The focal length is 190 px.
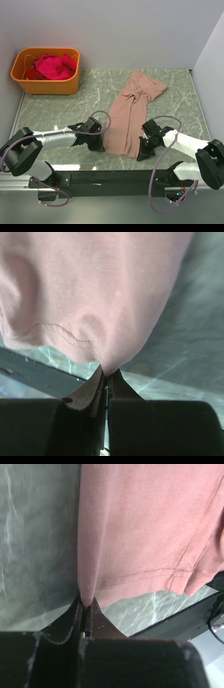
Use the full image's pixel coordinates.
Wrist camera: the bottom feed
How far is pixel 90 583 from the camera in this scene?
0.125 metres

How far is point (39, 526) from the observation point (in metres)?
0.100

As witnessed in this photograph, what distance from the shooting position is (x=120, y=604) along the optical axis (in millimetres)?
189

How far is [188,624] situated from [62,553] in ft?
0.940

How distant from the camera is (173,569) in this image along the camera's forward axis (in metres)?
0.197

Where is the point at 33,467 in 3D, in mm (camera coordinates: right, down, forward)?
(-35, -49, 83)

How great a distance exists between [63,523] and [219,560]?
170 mm

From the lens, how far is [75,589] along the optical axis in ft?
0.471

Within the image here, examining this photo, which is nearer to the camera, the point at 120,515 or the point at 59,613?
the point at 120,515

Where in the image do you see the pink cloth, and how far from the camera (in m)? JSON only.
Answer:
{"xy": [145, 532], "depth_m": 0.144}

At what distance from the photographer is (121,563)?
0.149 m

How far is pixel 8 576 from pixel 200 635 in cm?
41.5

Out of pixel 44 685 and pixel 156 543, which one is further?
pixel 156 543

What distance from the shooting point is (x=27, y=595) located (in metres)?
0.122

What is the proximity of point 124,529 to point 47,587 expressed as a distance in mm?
66

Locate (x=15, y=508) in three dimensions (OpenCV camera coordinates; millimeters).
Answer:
(-46, -33, 88)

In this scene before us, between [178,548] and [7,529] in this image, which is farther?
[178,548]

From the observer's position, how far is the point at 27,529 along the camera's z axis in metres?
0.097
